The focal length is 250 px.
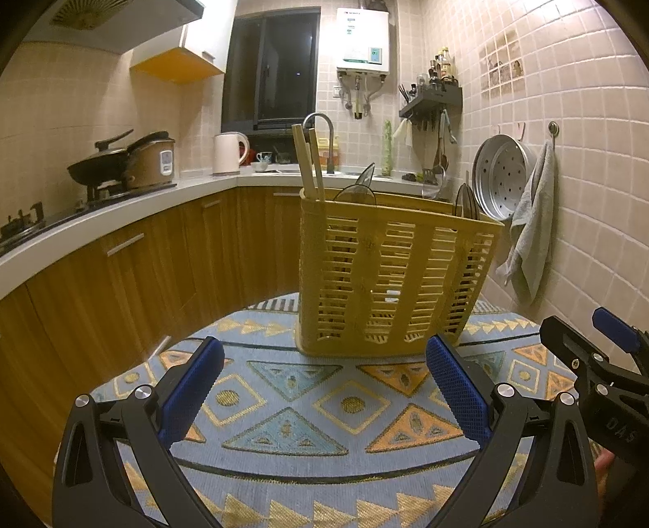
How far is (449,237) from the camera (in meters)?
0.189

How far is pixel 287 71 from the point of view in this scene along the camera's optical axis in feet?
4.694

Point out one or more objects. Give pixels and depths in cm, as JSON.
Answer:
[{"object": "blue patterned cloth", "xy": [318, 411], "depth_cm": 17.5}, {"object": "white counter", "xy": [120, 218], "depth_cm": 45.2}, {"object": "yellow slatted utensil basket", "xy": [392, 284], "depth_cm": 20.3}]

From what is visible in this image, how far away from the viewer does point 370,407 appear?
0.181 m

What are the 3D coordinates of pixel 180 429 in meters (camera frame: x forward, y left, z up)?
(0.060, 0.048, -0.054)

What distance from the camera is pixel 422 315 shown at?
0.732ft

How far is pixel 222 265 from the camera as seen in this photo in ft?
3.635

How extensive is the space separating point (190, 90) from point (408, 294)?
1.825 metres

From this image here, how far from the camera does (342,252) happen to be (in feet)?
0.625

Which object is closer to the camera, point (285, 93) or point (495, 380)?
point (495, 380)

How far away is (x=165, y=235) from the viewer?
2.168 ft

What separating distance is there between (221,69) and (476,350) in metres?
1.760

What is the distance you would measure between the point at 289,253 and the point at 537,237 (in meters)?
1.086

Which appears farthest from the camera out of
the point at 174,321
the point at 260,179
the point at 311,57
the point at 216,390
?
the point at 311,57

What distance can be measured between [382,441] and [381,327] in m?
0.104

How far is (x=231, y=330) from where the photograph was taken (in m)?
0.254

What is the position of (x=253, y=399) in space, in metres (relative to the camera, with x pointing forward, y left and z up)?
(0.179, 0.058, -0.110)

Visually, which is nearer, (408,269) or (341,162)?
(408,269)
